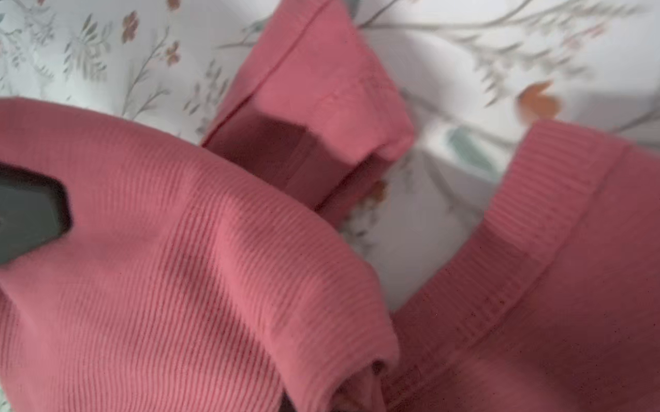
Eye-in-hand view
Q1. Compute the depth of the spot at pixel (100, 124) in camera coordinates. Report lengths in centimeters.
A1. Approximately 9.7 cm.

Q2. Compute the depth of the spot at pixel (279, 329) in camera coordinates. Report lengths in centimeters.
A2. Approximately 8.3 cm.

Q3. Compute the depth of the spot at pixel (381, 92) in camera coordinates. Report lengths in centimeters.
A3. Approximately 10.3 cm.

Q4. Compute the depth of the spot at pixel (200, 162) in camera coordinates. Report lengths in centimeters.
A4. Approximately 9.7 cm.

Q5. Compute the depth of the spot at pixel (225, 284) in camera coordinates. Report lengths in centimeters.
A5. Approximately 9.4 cm.

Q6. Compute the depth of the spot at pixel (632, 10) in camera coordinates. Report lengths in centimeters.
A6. Approximately 8.8 cm.

